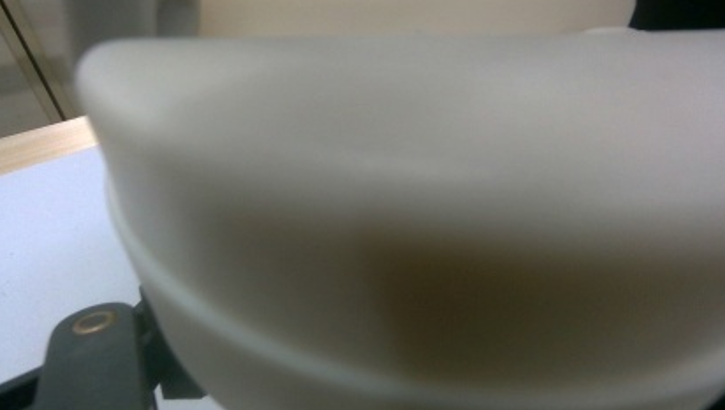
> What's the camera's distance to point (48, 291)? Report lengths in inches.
Looks like 5.9 in.
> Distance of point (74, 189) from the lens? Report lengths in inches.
Roughly 8.0 in.
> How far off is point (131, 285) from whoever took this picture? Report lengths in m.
Estimated at 0.155 m.
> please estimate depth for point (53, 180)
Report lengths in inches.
About 8.2 in.
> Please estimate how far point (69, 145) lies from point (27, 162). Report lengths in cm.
Just about 2.9 cm.
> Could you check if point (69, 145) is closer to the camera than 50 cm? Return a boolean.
true
